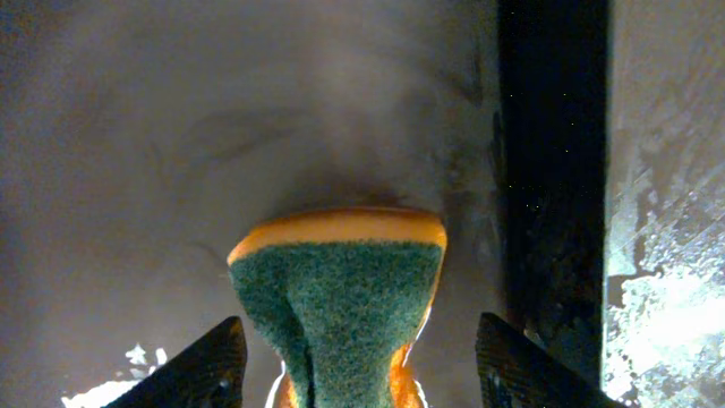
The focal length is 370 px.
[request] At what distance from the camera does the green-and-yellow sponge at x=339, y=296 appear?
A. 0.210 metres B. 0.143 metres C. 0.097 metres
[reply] C.
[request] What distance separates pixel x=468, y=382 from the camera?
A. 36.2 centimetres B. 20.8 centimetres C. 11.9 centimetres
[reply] C.
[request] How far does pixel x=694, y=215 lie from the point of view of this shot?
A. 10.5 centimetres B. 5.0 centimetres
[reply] A.
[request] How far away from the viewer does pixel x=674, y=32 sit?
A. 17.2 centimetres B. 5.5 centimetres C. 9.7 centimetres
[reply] C.
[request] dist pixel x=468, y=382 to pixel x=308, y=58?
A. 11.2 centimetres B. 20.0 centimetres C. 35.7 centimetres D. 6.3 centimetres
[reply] A.
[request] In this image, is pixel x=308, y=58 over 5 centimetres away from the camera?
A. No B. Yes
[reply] B.
